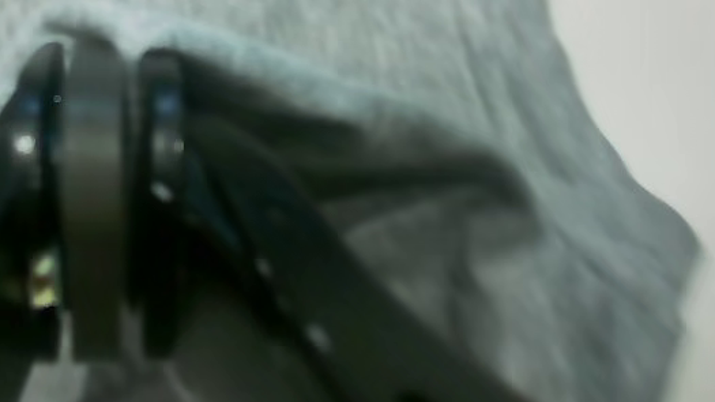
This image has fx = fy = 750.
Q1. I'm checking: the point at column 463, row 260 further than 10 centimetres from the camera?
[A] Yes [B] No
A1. [A]

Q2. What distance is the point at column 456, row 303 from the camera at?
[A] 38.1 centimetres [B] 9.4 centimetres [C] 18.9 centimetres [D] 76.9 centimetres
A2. [C]

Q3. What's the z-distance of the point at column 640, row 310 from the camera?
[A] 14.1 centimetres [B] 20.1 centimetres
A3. [B]

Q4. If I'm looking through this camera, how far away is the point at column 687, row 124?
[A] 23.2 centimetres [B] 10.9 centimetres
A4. [A]

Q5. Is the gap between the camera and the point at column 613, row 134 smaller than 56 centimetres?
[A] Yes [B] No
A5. [A]

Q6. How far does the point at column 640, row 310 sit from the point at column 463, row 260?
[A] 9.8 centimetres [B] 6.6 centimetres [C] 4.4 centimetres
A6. [C]

